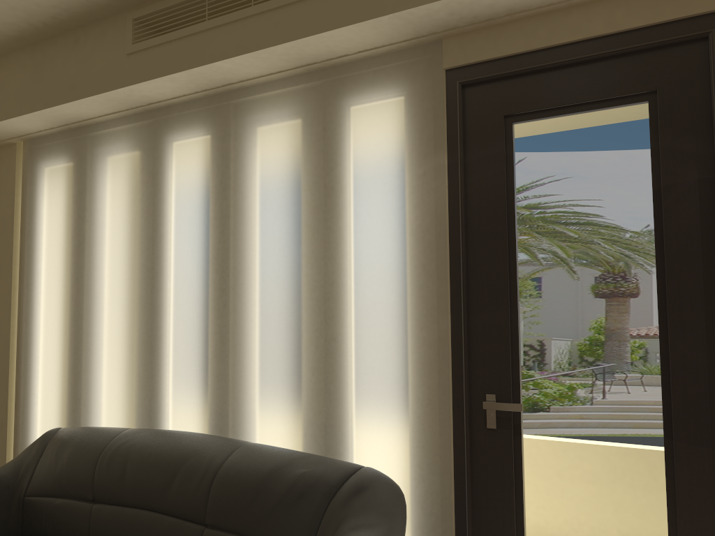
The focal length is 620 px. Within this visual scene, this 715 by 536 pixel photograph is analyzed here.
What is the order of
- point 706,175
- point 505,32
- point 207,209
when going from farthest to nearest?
point 207,209 > point 505,32 > point 706,175

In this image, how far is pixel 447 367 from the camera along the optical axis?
2.46m

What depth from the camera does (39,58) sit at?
11.3 ft

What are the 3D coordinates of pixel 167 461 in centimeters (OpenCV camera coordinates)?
(-82, 83, 266)

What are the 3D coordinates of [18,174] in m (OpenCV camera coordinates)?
(-2.21, -0.61, 4.03)

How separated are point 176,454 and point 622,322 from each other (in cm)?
189

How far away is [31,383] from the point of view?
377 cm

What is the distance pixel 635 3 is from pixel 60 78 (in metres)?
2.84

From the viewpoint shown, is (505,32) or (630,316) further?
(505,32)

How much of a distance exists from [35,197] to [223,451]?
226 cm

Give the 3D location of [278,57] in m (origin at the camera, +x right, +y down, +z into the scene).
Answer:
(-0.35, -0.93, 2.75)

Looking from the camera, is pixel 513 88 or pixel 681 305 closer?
pixel 681 305

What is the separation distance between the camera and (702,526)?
2.03 meters

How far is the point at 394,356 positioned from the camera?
257 cm

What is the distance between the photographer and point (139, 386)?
3304 millimetres

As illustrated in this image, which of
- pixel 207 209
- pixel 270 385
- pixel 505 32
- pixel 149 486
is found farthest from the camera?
pixel 207 209

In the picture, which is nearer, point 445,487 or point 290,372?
point 445,487

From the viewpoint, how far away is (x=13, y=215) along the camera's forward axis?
13.1 ft

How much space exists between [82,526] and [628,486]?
2.31 meters

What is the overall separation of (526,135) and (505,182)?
21 centimetres

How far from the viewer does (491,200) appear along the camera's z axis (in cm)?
245

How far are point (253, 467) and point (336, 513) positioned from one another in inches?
16.2

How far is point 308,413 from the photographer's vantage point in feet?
9.08
